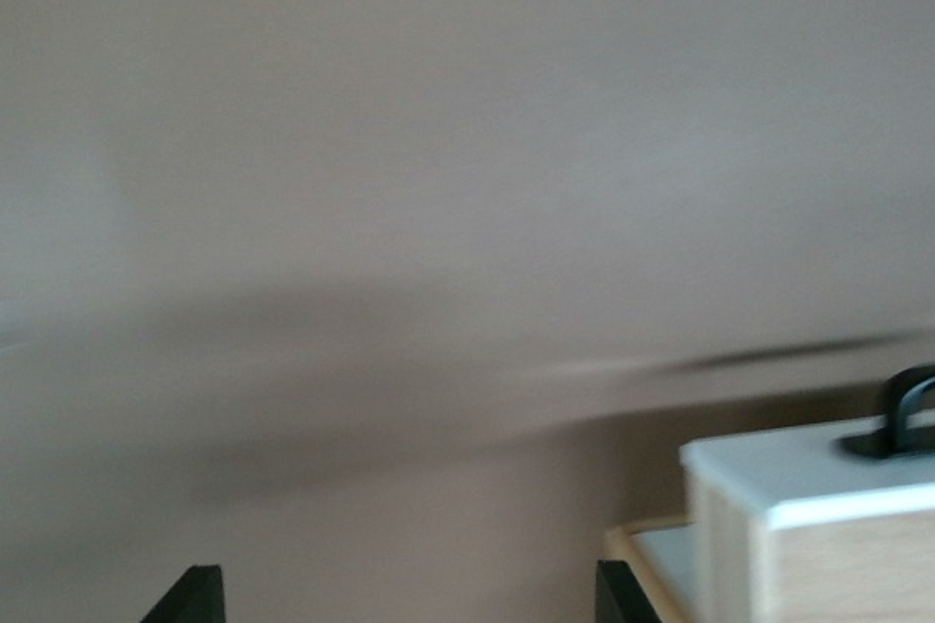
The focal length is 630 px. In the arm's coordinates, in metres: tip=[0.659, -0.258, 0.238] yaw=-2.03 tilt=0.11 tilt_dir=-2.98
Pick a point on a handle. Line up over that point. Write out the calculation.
Handle: at (904, 390)
Going straight down, the gripper lands at: (412, 367)
Error right in the picture ~ 0.228 m
Error up in the picture ~ 0.010 m (as if seen from straight overhead; perspective puts the point's pixel below the landing spot)
Picture right, in the arm's axes = (cos(yaw), sin(yaw)) = (cos(-2.03), sin(-2.03)) = (-0.443, -0.896)
Picture up, in the arm's axes = (-sin(yaw), cos(yaw)) = (0.896, -0.443)
Move = error right * picture right + error up * picture up = 0.228 * (-0.443, -0.896) + 0.010 * (0.896, -0.443) = (-0.092, -0.209) m
Goal = tip + move = (0.659, -0.258) + (-0.092, -0.209) = (0.567, -0.467) m
Distance to move = sqrt((-0.092)**2 + (-0.209)**2) = 0.228 m
Lined up before moving (within 0.02 m)? 0.228 >= 0.02, so no
